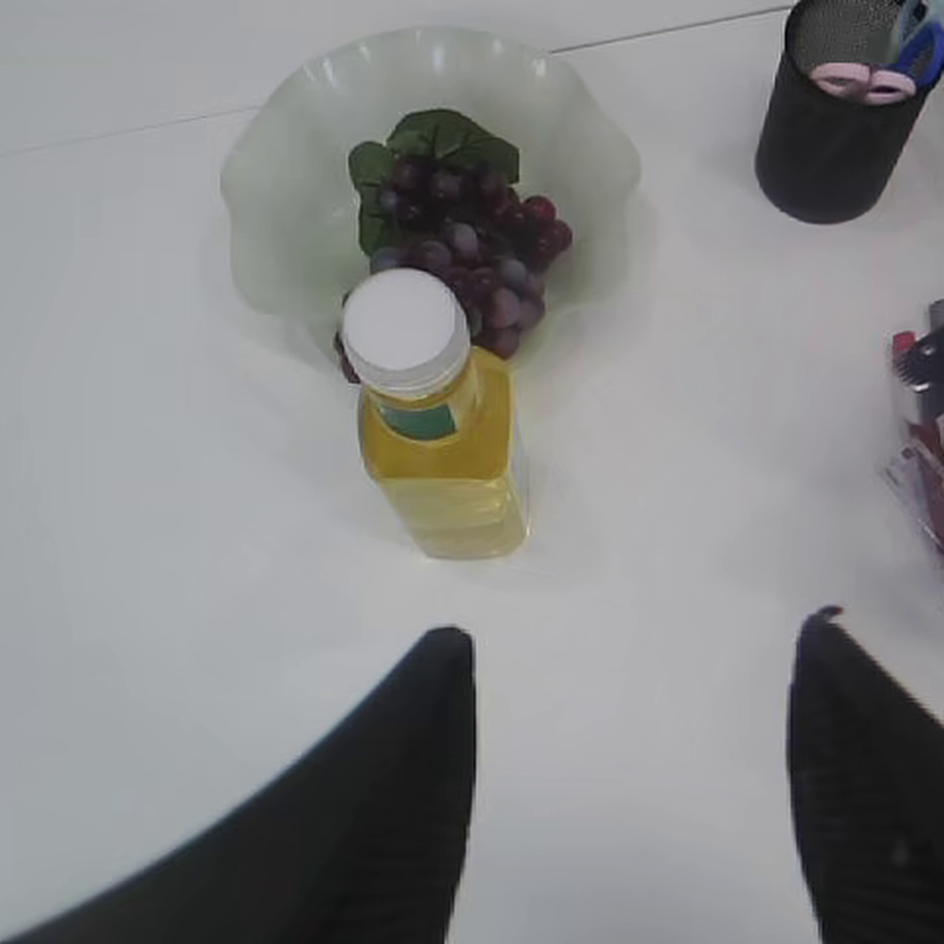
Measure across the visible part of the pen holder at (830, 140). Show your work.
Actual span ≈ 7.4 cm
Edges: (774, 94), (914, 126)
Apparent span = √((914 - 774)² + (126 - 94)²) = 144 px
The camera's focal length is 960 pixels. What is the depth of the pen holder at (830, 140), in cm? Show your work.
Distance = focal length · actual span / apparent span = 960 · 7.4 / 144 = 49.3 cm
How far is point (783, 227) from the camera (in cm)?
56.7
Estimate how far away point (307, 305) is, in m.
0.500
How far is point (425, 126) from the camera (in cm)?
51.1
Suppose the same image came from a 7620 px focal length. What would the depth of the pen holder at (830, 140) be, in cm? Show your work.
Distance = focal length · actual span / apparent span = 7620 · 7.4 / 144 = 391.6 cm
